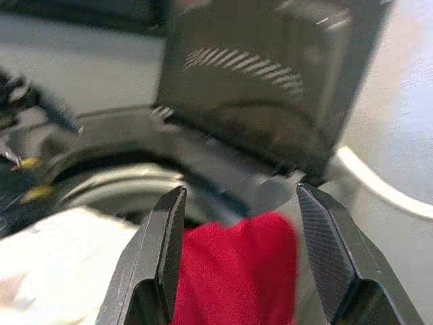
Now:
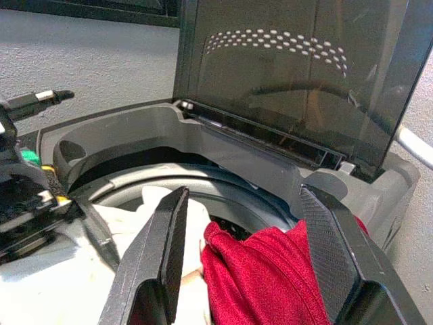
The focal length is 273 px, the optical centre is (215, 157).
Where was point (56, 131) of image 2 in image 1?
[43, 127]
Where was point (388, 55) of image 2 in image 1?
[332, 84]
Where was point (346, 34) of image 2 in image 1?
[302, 63]
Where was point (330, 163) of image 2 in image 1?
[285, 171]
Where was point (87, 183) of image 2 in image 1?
[68, 178]
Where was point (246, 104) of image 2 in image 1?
[220, 115]
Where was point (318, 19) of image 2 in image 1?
[281, 48]
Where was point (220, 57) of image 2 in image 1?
[199, 71]
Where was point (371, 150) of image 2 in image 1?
[317, 162]
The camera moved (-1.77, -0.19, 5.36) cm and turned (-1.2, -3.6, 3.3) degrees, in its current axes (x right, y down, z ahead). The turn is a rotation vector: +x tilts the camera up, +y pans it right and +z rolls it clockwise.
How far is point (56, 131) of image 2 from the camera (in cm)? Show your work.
In image 1: (43, 127)
Lens distortion: small
Corrected for the turn = (43, 127) rotated by (1.2, 3.6, -3.3) degrees = (64, 132)
Disparity in x = 64 − 56 = 8 px, too small to triangulate
Depth ≈ 43.1 cm
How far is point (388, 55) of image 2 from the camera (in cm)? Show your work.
In image 1: (332, 84)
Lens distortion: small
Corrected for the turn = (332, 84) rotated by (1.2, 3.6, -3.3) degrees = (349, 68)
Disparity in x = 349 − 388 = -39 px
Pixels from centre = 349 − 215 = 134 px
Depth = (focal length × move right − pixels from centre × move ahead) / disparity = (273 × (-1.77) − 134 × 5.36) / (-39) = (-483.21 − 718.24) / (-39) = -1201.45 / (-39) = 30.8 cm
